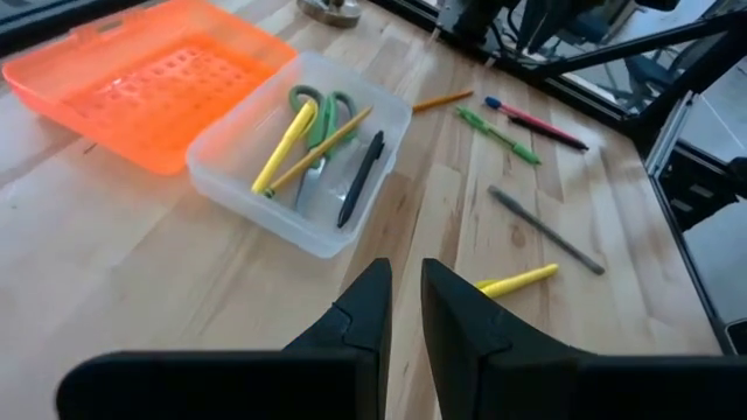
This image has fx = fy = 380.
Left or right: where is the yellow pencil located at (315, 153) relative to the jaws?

Left.

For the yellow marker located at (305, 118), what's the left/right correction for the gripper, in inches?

3 inches to the left to line up with the yellow marker located at (305, 118).

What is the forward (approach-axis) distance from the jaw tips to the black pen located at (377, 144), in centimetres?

29 centimetres or so.

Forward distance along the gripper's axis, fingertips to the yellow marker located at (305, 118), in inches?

The yellow marker located at (305, 118) is 10 inches ahead.

